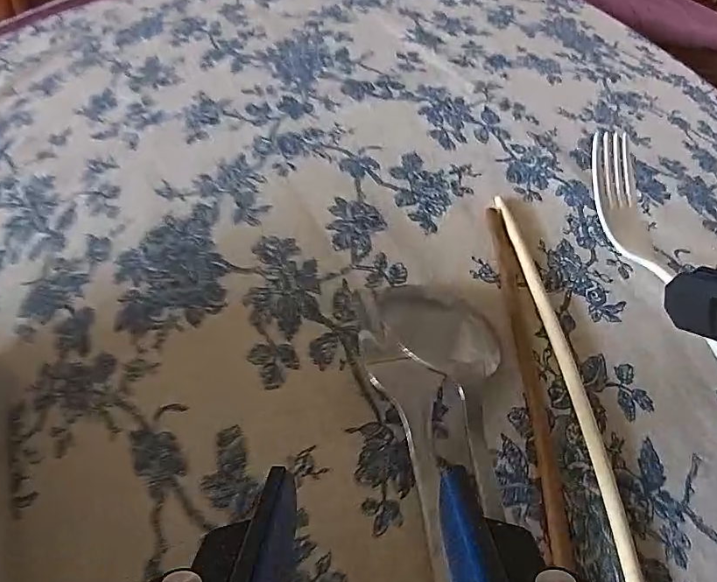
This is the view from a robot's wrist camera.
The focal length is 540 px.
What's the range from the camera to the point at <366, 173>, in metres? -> roughly 0.252 m
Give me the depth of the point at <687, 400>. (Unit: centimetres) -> roughly 17.1 cm
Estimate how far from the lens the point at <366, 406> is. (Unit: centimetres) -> roughly 17.2 cm
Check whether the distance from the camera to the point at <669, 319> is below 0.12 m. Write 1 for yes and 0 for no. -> 0
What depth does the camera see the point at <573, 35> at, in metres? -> roughly 0.396 m
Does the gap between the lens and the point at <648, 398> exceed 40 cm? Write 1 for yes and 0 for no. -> 0
